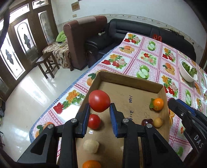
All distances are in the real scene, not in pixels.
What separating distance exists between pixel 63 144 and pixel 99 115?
0.141m

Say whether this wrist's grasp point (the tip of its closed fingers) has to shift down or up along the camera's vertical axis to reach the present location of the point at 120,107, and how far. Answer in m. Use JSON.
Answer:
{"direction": "down", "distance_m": 0.023}

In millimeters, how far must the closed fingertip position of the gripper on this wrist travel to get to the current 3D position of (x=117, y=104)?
81

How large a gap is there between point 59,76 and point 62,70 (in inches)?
6.89

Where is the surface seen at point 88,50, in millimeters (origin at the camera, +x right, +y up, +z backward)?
(-183, 574, -1245)

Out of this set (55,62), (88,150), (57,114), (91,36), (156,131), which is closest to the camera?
(156,131)

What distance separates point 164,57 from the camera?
311 millimetres

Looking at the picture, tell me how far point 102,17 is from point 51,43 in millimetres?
1940

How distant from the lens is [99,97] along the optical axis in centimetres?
11.0

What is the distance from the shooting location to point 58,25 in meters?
2.087

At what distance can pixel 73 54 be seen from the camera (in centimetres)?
125.9

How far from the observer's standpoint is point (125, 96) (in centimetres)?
20.8

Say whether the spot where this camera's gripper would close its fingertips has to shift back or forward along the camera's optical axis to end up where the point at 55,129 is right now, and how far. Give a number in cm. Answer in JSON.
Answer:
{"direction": "back", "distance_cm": 6.4}

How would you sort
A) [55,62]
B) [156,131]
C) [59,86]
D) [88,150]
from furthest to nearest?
[55,62]
[59,86]
[88,150]
[156,131]

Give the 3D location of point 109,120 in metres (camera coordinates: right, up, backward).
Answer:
(0.022, -0.083, -0.170)

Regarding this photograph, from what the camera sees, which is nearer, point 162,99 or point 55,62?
point 162,99

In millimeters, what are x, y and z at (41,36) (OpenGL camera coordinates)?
(-1998, 1659, -1835)

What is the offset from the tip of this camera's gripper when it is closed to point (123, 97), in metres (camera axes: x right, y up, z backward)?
(0.063, 0.001, -0.077)

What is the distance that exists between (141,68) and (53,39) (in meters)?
3.280

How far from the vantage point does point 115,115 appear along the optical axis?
8.7 centimetres

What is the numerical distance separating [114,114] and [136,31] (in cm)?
148.0

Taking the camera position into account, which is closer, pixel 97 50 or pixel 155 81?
pixel 155 81

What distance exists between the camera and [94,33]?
4.093 ft

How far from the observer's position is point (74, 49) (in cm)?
113.9

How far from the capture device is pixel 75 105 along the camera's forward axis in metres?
0.204

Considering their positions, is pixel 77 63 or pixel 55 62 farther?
pixel 55 62

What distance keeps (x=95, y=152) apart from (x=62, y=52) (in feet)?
5.363
